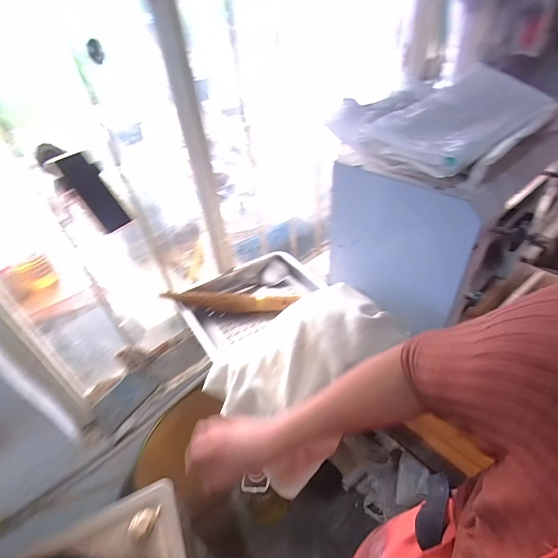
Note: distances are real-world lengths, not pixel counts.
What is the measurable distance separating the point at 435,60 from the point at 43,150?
1787mm

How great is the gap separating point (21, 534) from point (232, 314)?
30.72 inches

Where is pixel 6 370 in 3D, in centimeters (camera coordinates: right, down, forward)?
(-57.4, 19.2, 69.8)

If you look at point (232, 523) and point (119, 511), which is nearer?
point (119, 511)

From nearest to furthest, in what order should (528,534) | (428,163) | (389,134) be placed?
(528,534)
(428,163)
(389,134)

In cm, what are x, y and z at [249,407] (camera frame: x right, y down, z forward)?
(-5.7, 24.9, 64.2)

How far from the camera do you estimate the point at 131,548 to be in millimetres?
682

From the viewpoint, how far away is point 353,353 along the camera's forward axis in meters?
0.663

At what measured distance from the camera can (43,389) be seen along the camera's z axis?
2.610 feet

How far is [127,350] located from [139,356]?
0.161ft

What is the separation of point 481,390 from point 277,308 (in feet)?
2.404

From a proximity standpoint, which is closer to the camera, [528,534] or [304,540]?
[528,534]

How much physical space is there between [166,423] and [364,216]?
873 mm

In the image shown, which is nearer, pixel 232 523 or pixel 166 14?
pixel 166 14

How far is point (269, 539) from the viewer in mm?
1243

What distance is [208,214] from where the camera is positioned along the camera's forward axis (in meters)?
1.022

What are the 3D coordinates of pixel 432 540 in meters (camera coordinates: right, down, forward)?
(0.173, 0.294, 0.374)

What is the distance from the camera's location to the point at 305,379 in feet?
2.077

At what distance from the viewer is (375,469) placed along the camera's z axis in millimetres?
1172

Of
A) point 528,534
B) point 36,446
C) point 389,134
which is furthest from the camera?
point 36,446

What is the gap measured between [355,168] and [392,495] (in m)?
1.098

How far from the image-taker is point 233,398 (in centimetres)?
65.1

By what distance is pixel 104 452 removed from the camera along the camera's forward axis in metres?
0.937
